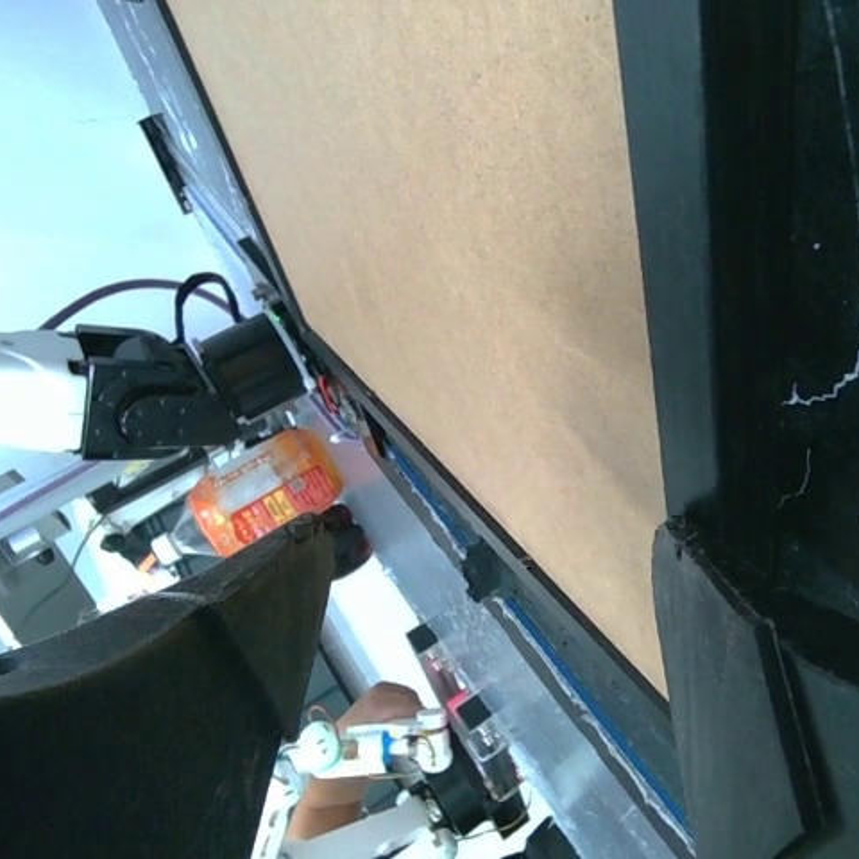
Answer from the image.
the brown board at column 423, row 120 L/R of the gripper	left
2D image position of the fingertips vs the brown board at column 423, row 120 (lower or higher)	lower
